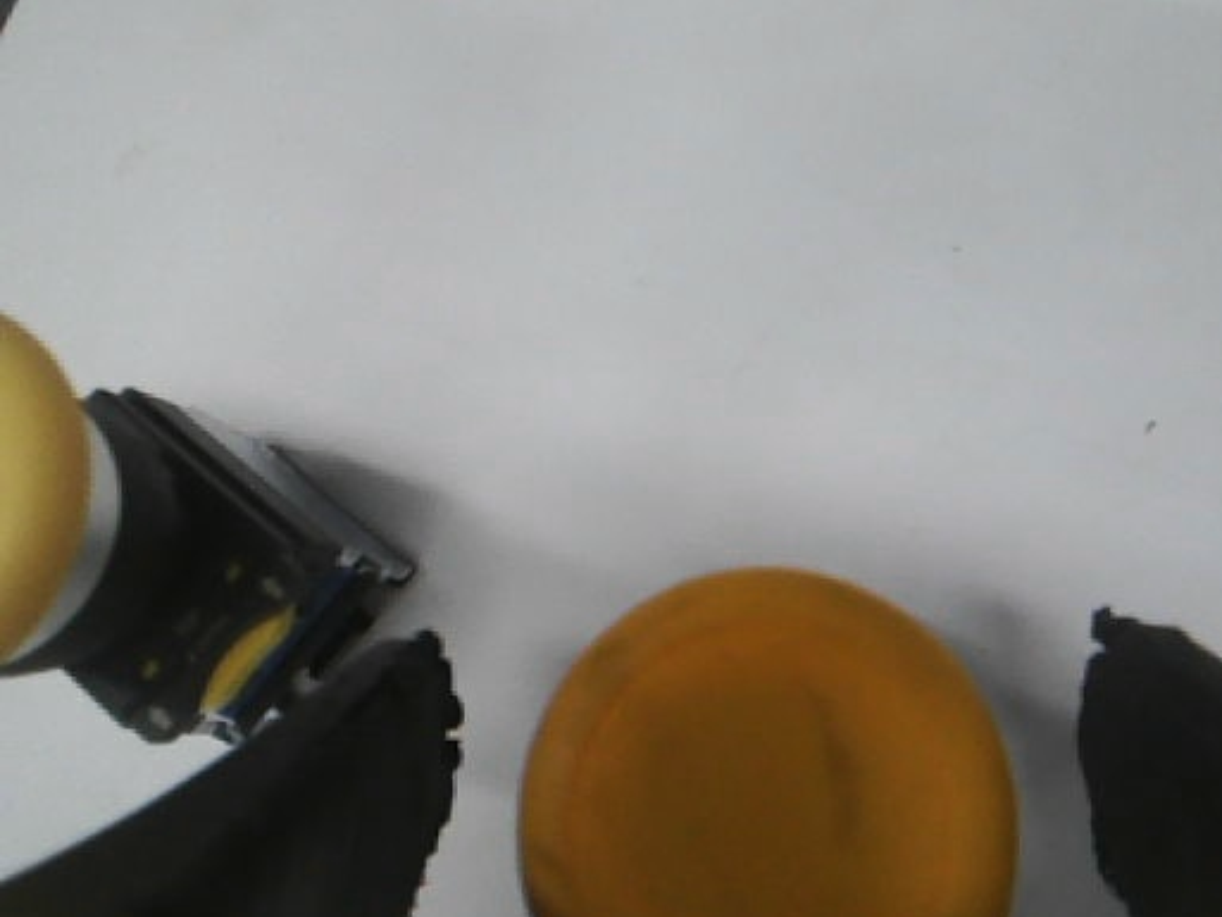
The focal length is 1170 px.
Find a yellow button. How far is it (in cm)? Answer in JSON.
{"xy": [770, 808], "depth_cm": 8.8}
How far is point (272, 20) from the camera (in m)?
0.195
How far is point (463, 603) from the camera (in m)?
0.170
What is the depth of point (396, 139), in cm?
18.8
